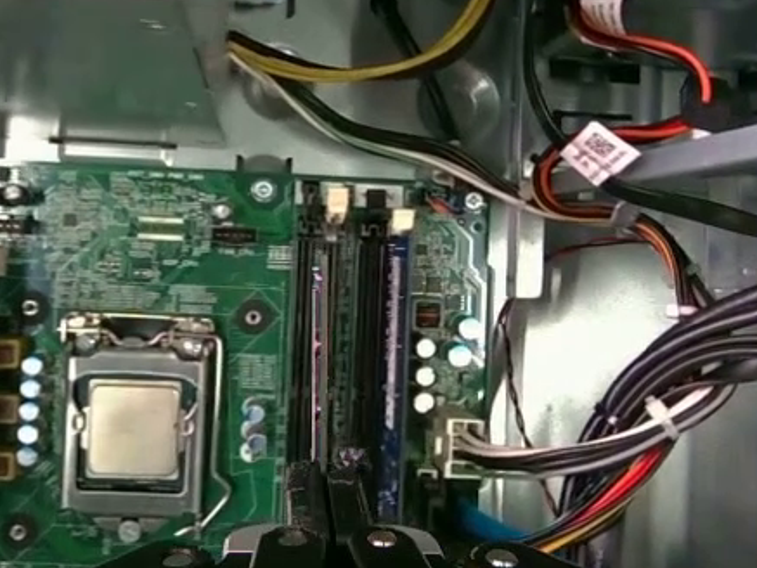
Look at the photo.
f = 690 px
Question: From the image, estimate how long the CPU socket seen at (142, 395) really is.
Answer: 6.6 centimeters

Question: Any idea how wide the CPU socket seen at (142, 395) is?
Answer: 4.7 centimeters

Question: Camera-to-CPU socket seen at (142, 395) range?
Answer: 22.6 centimeters

